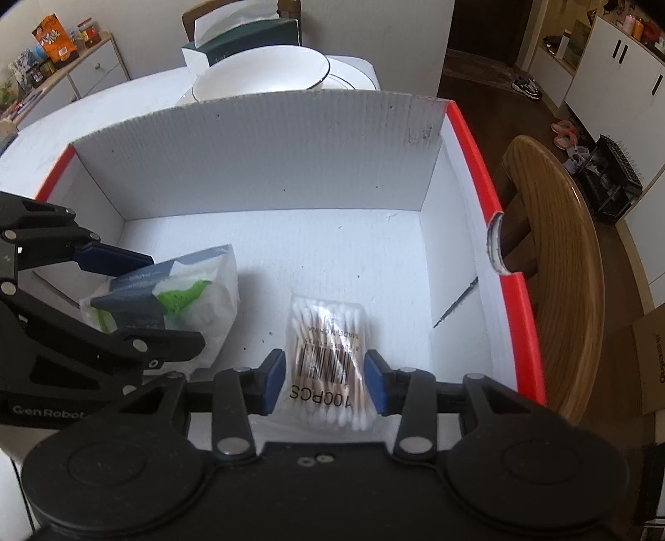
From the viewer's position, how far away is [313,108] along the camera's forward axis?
0.163m

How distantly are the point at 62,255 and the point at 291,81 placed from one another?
0.726 feet

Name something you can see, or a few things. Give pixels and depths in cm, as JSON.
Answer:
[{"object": "dark green tissue box", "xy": [245, 37], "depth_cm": 29.4}, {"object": "blue-and-white tissue pack", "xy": [182, 300], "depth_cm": 14.7}, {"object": "wooden chair", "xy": [557, 266], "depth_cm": 22.9}]

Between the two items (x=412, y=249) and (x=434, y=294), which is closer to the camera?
(x=434, y=294)

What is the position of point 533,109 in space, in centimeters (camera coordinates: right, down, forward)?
(150.9, -127.8, 161.4)

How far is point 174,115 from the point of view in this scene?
0.161 meters

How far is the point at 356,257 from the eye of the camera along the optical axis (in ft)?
0.744

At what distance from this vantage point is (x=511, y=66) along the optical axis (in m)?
1.881

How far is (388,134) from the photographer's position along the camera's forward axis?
0.177 meters

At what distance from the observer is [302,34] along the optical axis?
82.8 centimetres

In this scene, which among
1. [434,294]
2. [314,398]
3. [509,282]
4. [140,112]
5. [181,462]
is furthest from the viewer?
[140,112]

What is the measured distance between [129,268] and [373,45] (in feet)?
3.702

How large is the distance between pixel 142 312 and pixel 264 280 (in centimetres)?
9.4

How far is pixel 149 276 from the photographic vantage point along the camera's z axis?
15.4 cm

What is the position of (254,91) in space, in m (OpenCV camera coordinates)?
(-0.066, -0.175, 0.237)

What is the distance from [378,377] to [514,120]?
7.057 feet

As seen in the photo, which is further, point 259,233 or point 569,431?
point 259,233

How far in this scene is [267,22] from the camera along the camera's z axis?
1.012ft
